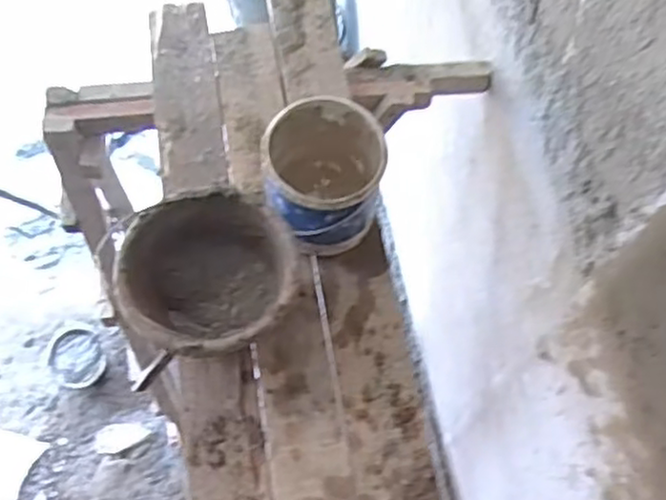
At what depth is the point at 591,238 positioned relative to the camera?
109.2 cm

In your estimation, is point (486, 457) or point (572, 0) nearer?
point (572, 0)

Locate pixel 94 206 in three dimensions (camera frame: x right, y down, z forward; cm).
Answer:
(-51.4, -9.4, 154.1)

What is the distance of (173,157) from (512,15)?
639 mm

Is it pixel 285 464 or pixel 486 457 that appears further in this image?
pixel 486 457

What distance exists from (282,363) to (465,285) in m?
1.05

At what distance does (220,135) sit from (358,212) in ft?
1.10

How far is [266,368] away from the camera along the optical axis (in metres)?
1.06

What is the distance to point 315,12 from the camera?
53.32 inches

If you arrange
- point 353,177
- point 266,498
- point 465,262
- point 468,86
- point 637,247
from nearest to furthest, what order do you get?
1. point 637,247
2. point 266,498
3. point 353,177
4. point 468,86
5. point 465,262

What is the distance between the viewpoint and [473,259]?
6.026ft

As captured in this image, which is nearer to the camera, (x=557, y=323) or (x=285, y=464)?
(x=285, y=464)

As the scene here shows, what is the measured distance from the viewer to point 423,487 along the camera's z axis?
1.02 metres

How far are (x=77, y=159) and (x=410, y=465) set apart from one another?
0.83m

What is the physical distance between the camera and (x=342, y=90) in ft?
4.27

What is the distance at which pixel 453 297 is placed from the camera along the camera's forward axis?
2.19 m

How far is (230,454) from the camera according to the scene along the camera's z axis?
1.05 meters

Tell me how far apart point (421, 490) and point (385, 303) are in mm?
287

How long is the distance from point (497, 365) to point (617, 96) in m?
0.96

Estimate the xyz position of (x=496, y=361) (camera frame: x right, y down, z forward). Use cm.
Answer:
(40.3, 27.4, 175.9)

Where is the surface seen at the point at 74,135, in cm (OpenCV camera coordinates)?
(-48.6, -21.6, 134.4)

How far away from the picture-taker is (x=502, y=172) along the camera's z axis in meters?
1.46

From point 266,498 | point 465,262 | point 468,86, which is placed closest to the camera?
point 266,498
